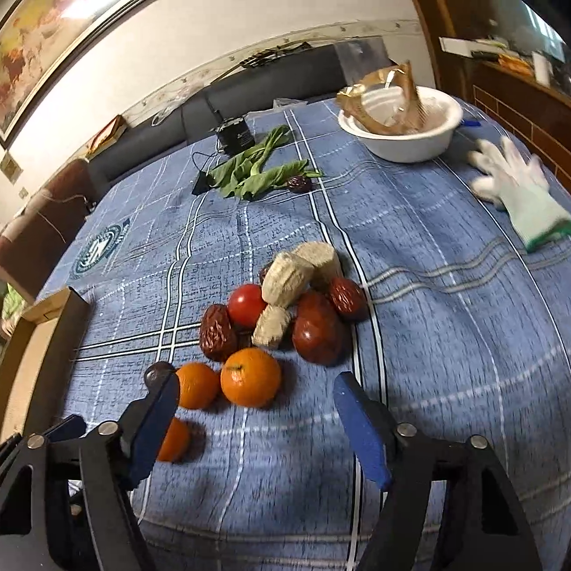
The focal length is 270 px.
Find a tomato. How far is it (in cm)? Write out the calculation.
Location: (246, 304)
Edge pixels: (235, 324), (256, 285)
Span in pixels = sqrt((256 - 235)^2 + (324 - 285)^2) = 44 px
Physical span: about 3.0 cm
Distance = focal length * physical span / span in pixels = 270 * 3.0 / 44 = 18.4 cm
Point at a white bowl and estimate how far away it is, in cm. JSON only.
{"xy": [419, 147], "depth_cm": 19.5}
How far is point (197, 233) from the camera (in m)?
0.285
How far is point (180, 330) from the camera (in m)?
0.219
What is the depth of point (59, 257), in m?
1.326
